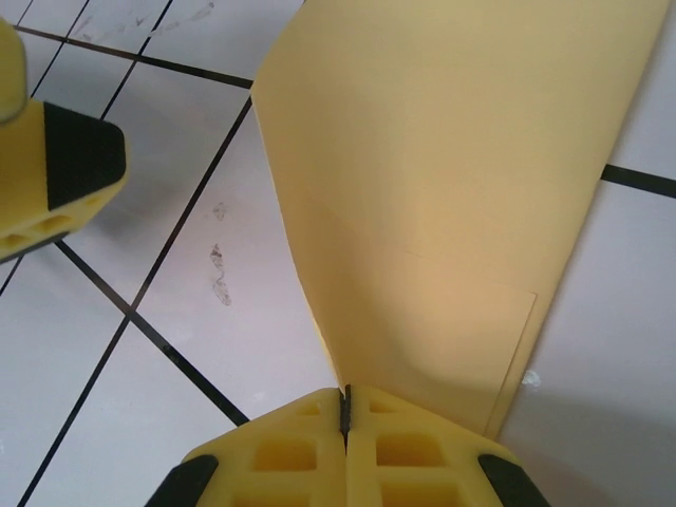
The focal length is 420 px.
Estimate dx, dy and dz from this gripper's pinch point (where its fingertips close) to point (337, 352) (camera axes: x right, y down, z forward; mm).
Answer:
(-2, -9, 20)

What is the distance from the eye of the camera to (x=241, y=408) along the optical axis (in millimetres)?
122

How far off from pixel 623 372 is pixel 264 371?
0.291 ft

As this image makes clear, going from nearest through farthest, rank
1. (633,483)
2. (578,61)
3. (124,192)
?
1. (633,483)
2. (578,61)
3. (124,192)

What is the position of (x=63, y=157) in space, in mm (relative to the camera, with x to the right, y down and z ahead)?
(-71, -26, 108)

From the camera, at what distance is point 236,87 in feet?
0.555

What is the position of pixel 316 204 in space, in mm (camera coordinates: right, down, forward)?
(-7, -17, 131)

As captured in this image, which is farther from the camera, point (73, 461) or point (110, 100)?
point (110, 100)

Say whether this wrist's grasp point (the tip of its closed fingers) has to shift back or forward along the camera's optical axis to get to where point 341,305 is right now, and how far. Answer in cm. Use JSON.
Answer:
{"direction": "forward", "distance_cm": 2.4}

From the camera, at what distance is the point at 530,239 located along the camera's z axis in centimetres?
9.7

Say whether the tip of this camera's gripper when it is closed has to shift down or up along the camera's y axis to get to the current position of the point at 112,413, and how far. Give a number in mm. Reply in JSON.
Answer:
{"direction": "down", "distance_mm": 21}

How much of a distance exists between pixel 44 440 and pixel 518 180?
0.626 ft

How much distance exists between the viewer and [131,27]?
9.09 inches

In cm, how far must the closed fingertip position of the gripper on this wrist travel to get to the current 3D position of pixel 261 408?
3.6

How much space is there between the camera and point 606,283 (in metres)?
0.088

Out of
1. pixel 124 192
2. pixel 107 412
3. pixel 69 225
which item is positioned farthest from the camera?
pixel 124 192

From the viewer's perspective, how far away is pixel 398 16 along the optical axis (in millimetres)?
137

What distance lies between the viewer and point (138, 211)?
0.575ft

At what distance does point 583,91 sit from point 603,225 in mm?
34

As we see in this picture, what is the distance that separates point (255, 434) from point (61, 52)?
0.306 m

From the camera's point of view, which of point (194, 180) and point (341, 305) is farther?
point (194, 180)

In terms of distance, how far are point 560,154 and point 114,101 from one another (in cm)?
21.3

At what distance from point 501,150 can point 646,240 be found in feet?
0.126

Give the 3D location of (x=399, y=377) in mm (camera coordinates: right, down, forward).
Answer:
(15, 30, 103)

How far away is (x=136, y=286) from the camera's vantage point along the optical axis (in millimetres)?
161

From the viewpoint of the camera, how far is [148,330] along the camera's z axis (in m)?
0.151

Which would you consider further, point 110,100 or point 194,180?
point 110,100
